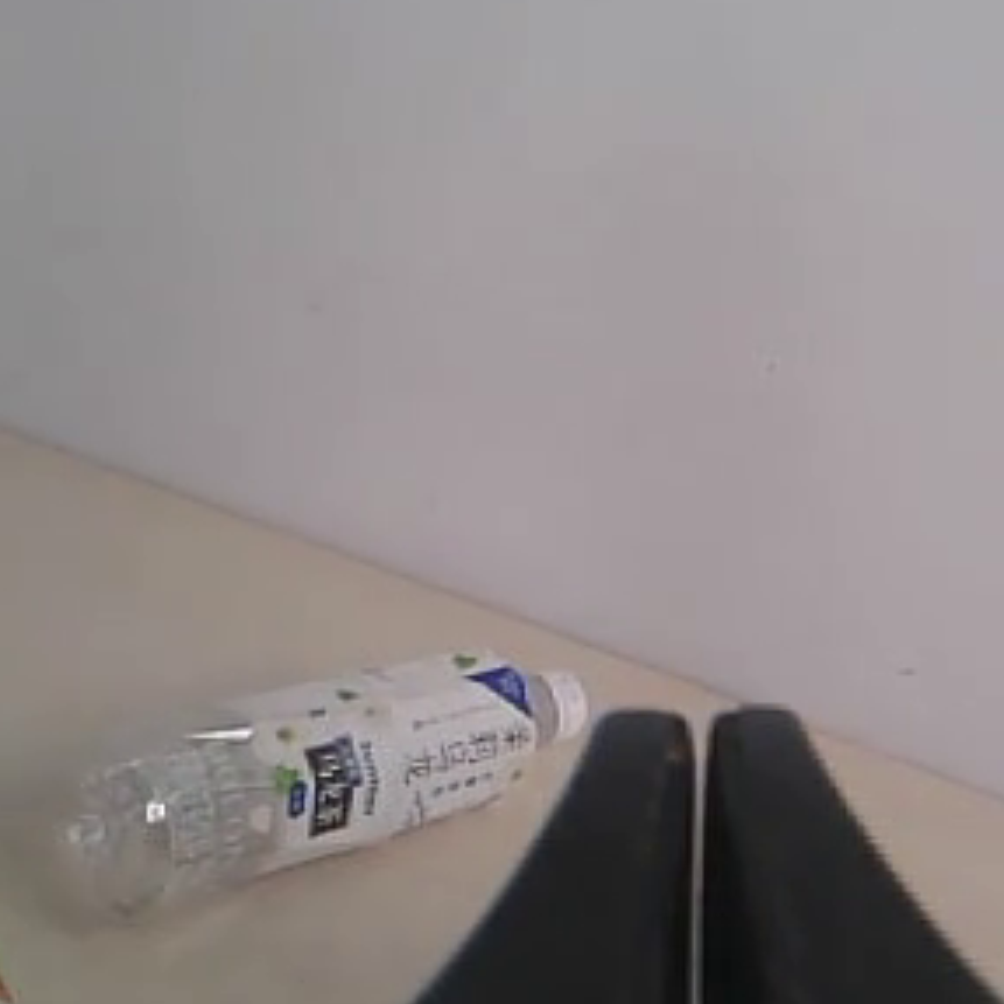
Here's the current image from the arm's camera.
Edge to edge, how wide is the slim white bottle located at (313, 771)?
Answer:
6.1 centimetres.
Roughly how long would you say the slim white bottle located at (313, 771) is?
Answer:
21.4 centimetres.
